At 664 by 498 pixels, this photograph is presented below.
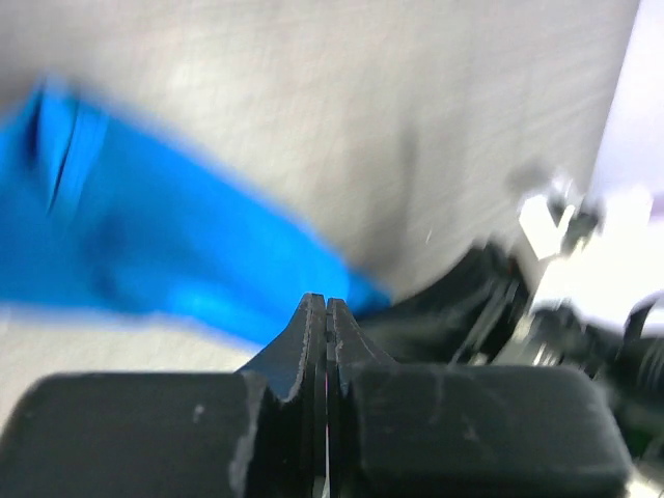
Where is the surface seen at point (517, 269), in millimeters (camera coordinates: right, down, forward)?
(112, 11, 247)

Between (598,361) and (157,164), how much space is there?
0.878 feet

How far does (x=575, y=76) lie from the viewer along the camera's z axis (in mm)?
410

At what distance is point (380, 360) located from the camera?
8.3 cm

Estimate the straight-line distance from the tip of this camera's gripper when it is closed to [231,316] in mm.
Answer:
87

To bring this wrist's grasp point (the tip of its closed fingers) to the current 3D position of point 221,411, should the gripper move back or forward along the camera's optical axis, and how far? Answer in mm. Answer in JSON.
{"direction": "back", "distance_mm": 118}

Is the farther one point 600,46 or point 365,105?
point 600,46

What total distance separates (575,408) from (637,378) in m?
0.232

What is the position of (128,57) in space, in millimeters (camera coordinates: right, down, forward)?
(-81, -76, 159)

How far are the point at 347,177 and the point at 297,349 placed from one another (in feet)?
0.599

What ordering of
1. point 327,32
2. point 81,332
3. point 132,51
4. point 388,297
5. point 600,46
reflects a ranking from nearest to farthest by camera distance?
point 132,51 < point 81,332 < point 327,32 < point 388,297 < point 600,46

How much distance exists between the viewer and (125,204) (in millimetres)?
172

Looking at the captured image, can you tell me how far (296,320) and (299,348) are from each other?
0.022 metres

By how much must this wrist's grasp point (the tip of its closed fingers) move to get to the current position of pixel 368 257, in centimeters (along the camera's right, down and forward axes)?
(3.0, -1.3, 15.6)

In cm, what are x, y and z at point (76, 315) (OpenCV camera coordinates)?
(-11.7, 2.9, 18.4)

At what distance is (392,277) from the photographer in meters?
0.335

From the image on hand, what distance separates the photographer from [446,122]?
0.304m

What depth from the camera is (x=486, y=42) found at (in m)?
0.298

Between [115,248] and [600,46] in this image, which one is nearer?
[115,248]

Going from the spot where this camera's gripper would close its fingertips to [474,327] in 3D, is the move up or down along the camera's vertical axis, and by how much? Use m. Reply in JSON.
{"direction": "down", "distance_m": 0.027}

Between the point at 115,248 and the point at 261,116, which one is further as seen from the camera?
the point at 261,116

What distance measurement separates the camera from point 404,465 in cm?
2.9

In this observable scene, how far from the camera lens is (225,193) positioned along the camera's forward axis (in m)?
0.200

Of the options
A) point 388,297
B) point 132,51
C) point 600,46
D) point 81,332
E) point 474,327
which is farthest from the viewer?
point 600,46

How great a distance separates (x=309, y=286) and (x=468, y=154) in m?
0.186

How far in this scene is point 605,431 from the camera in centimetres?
3.1
